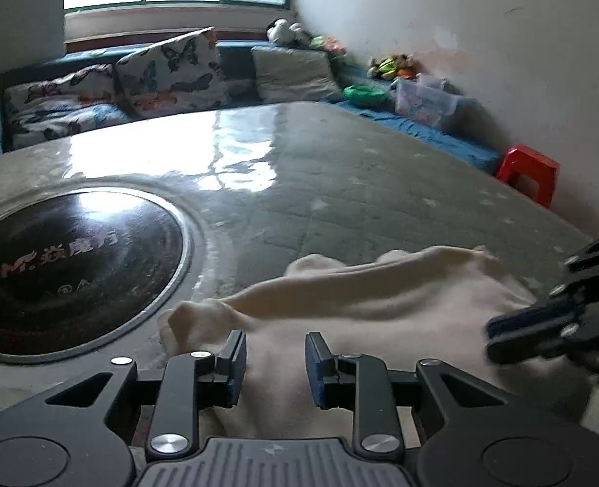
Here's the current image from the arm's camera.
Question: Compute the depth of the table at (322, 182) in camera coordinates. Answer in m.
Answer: The depth is 0.406 m.

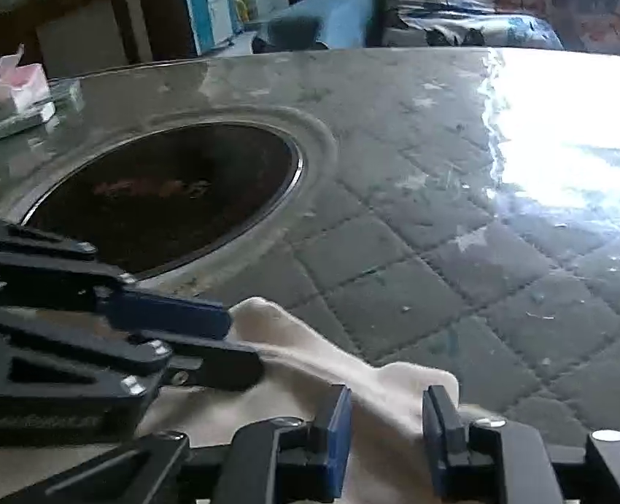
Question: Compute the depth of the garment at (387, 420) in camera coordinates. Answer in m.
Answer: The depth is 0.154 m.

